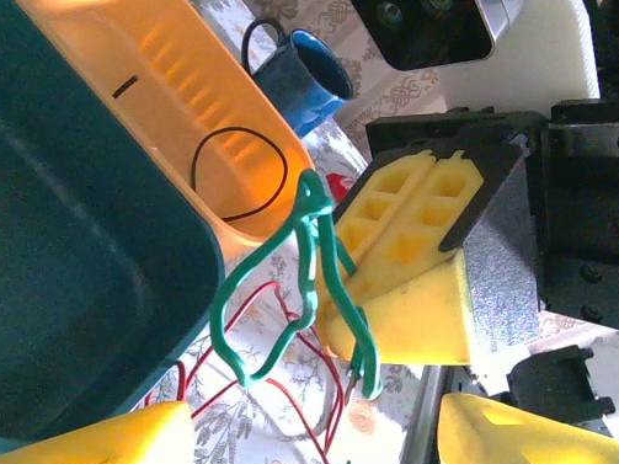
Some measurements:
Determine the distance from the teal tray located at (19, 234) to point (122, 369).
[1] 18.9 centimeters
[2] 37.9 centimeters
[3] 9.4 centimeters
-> 3
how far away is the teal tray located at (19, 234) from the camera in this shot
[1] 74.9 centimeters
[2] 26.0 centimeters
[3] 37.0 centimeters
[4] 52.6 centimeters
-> 2
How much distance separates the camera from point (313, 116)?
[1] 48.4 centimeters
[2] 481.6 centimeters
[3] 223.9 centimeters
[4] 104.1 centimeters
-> 1
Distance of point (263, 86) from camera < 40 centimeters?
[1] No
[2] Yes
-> 1
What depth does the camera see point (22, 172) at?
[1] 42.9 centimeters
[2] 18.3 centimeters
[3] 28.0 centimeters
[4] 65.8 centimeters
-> 3
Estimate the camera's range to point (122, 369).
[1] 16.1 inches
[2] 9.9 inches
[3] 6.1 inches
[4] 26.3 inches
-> 2
